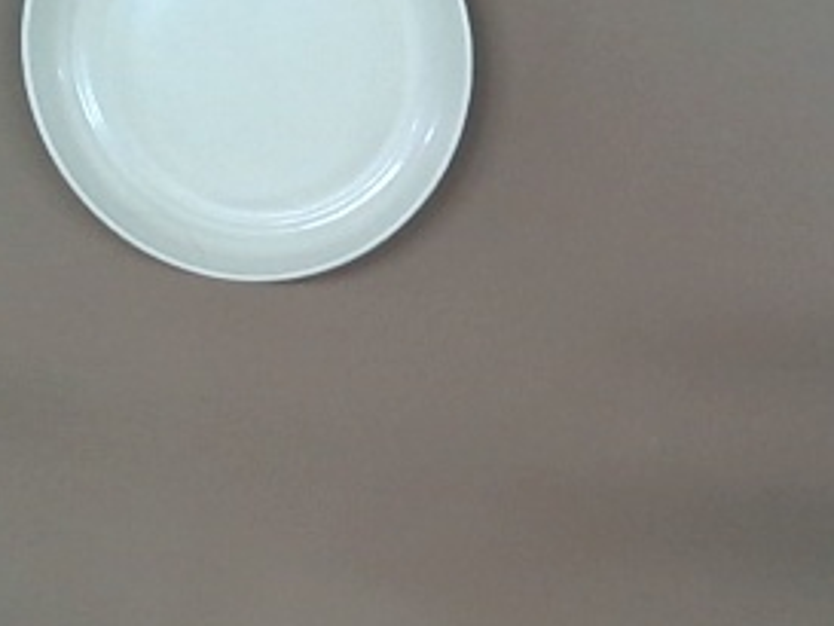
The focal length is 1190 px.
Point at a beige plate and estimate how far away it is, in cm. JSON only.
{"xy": [248, 53], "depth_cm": 54.2}
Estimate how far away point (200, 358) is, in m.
0.591
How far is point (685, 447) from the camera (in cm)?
60.3
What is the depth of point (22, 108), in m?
0.554
